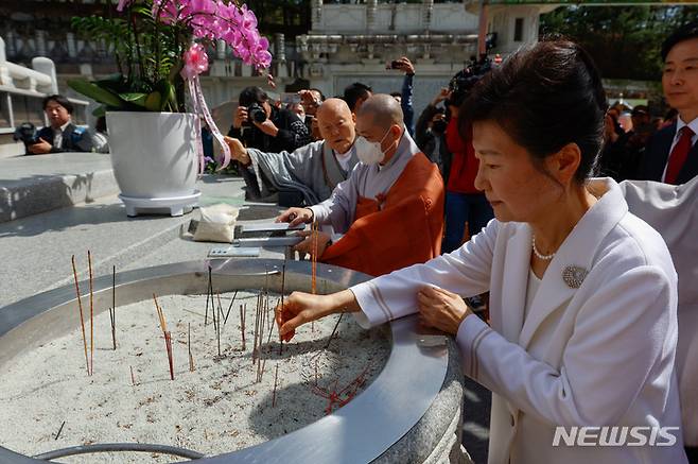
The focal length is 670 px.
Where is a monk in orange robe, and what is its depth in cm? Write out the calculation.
Pixel: (379, 201)
Edge pixels: (358, 269), (398, 105)
Apparent size = sqrt((398 - 358)**2 + (269 - 105)**2) = 169 px
Real size ~ 63.2 cm
Depth = focal length * real size / apparent size = 670 * 63.2 / 169 = 250.6 cm
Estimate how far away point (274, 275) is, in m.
2.03
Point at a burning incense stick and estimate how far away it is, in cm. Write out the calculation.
Pixel: (91, 315)
Edge pixels: (88, 250), (92, 373)
Apparent size = sqrt((92 - 88)**2 + (373 - 250)**2) = 123 px
Real size ~ 30.0 cm
Depth = focal length * real size / apparent size = 670 * 30.0 / 123 = 163.4 cm
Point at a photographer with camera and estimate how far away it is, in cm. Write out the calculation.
Pixel: (463, 166)
Edge pixels: (458, 246), (473, 59)
Apparent size = sqrt((473 - 458)**2 + (246 - 59)**2) = 188 px
Real size ~ 102.9 cm
Depth = focal length * real size / apparent size = 670 * 102.9 / 188 = 366.7 cm
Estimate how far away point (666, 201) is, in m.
1.80
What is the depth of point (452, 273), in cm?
174.3
